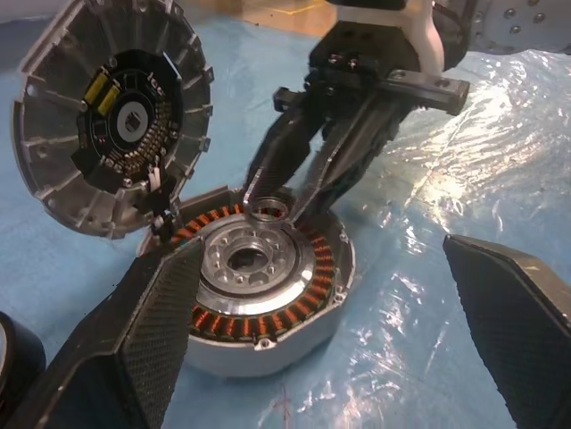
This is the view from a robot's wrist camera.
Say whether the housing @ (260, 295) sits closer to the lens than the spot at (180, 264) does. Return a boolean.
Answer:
false
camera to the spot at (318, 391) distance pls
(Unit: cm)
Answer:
14.1 cm
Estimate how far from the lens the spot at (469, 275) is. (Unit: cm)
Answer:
8.8 cm
